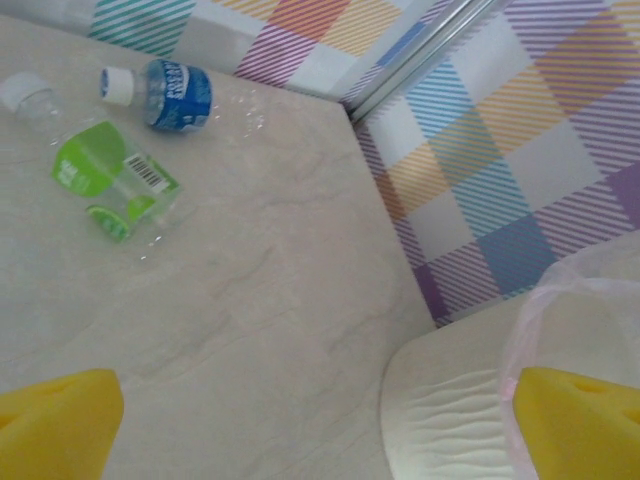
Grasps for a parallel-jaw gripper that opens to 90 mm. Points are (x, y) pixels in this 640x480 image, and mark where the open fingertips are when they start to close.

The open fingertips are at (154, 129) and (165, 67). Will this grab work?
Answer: Yes

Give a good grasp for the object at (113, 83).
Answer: [[130, 57], [214, 110]]

